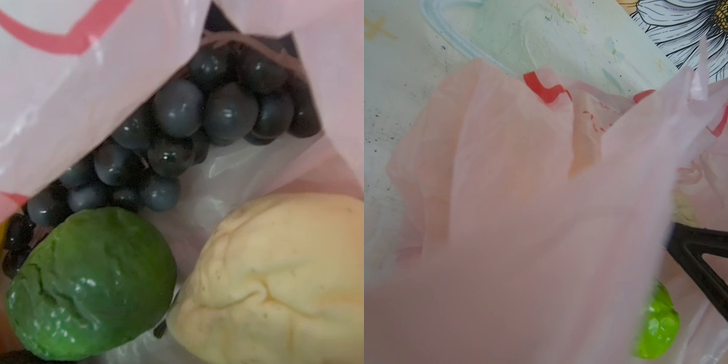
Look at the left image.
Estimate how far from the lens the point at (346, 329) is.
It's about 86 millimeters away.
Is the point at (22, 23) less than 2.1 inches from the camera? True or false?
False.
